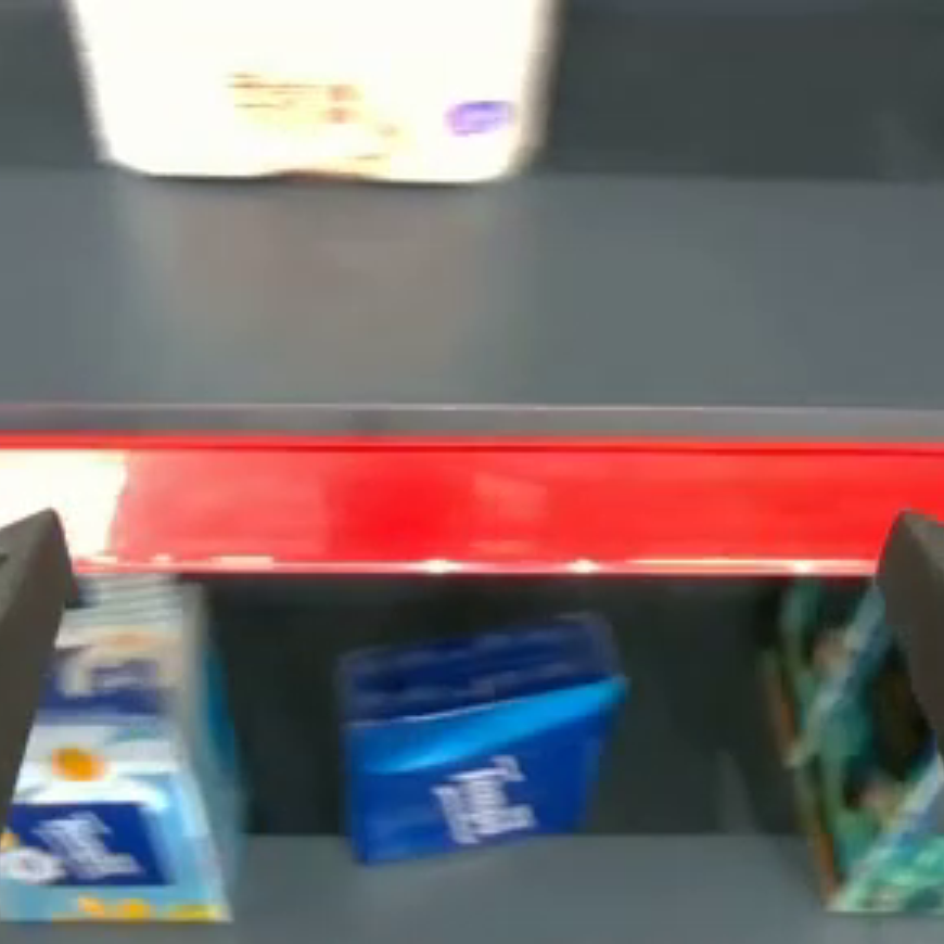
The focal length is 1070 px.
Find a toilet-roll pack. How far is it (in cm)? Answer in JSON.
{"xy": [310, 79], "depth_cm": 36.2}
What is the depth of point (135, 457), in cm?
29.8
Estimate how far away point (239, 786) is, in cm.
67.9
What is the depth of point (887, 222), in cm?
37.9
